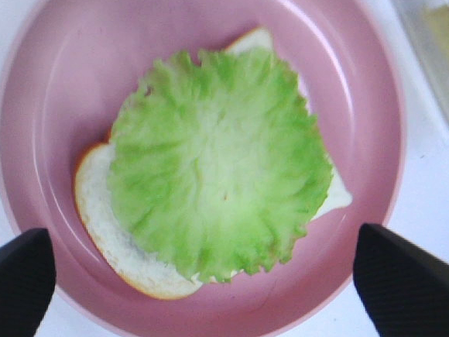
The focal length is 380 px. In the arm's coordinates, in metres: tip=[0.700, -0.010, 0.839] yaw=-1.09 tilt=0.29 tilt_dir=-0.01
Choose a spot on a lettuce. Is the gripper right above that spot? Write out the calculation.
Lettuce: pixel (220, 175)
Where the gripper would land: (181, 199)
Gap right in the picture ~ 0.021 m
Gap up in the picture ~ 0.012 m
Picture right, in the arm's axes = (cos(yaw), sin(yaw)) = (cos(-1.09), sin(-1.09)) = (0.462, -0.887)
Picture up, in the arm's axes = (-sin(yaw), cos(yaw)) = (0.887, 0.462)
Move = gap right * picture right + gap up * picture up = 0.021 * (0.462, -0.887) + 0.012 * (0.887, 0.462) = (0.020, -0.013) m
Goal = tip + move = (0.700, -0.010) + (0.020, -0.013) = (0.720, -0.023) m
Length of the move = sqrt(0.020**2 + (-0.013)**2) = 0.024 m
Lined up (within 0.02 m)? 0.024 >= 0.02, so no
